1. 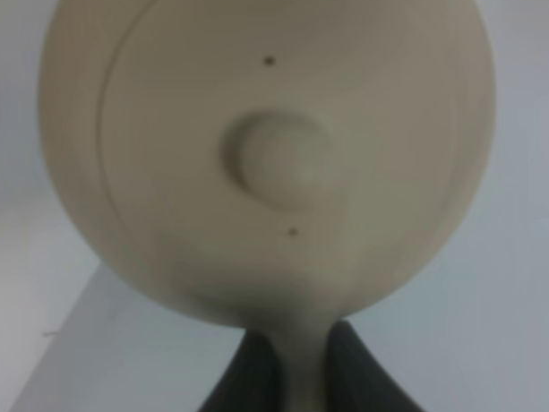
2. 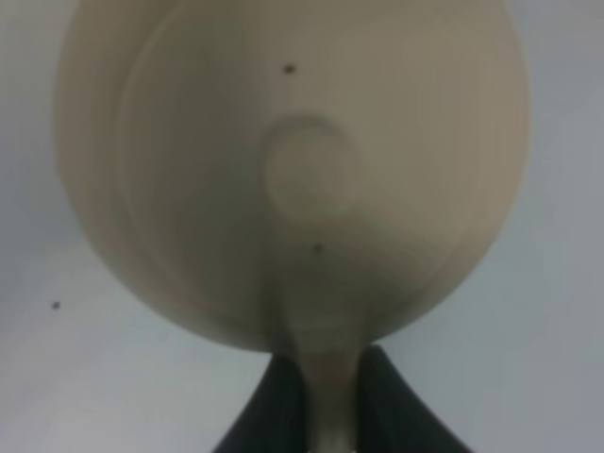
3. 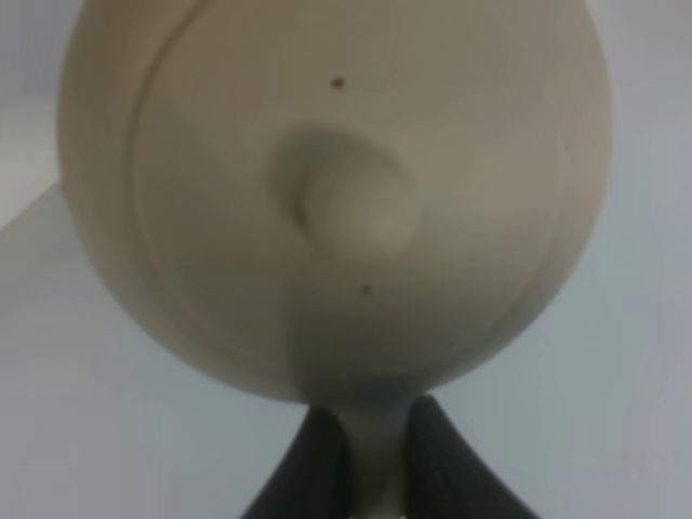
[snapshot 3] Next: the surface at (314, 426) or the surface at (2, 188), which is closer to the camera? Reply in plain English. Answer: The surface at (314, 426) is closer to the camera.
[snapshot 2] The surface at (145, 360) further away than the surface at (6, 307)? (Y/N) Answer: Y
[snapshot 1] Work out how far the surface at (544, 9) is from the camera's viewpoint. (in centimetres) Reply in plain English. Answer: The camera is 24.6 cm from the surface at (544, 9).
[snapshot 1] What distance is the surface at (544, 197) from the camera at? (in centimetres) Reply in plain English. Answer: Around 27.3 cm.
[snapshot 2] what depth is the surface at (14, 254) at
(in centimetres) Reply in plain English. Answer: It's 17.0 cm away.
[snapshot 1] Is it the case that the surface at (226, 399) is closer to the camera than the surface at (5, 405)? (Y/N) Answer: Y
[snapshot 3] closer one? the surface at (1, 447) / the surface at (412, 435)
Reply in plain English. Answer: Closer: the surface at (412, 435)
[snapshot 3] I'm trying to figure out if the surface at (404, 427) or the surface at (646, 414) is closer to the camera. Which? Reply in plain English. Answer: The surface at (404, 427) is closer.
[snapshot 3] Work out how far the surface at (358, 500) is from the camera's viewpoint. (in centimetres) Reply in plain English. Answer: Its depth is about 10.7 cm.
